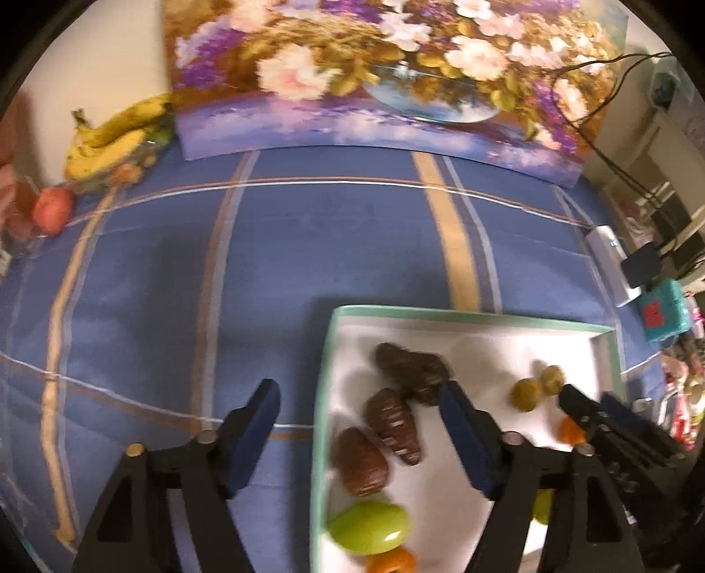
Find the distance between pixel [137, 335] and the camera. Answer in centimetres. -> It's roughly 17.3 centimetres from the lens.
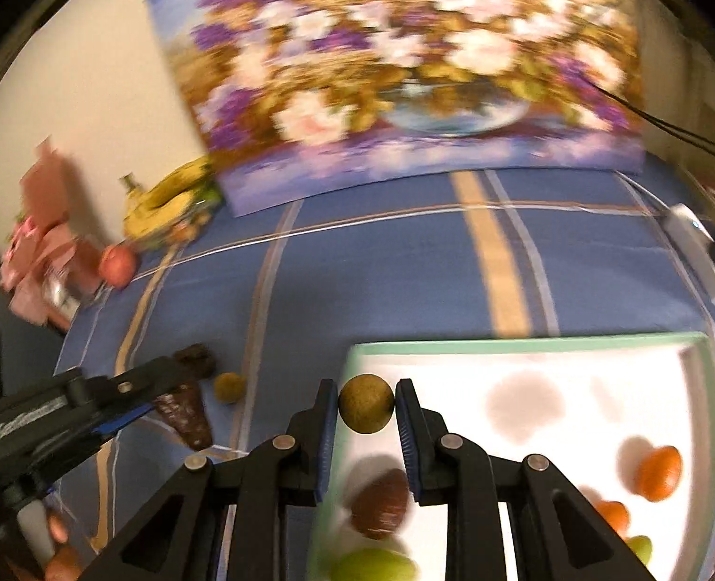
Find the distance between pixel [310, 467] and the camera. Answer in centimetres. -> It's roughly 6.3 centimetres from the lens.
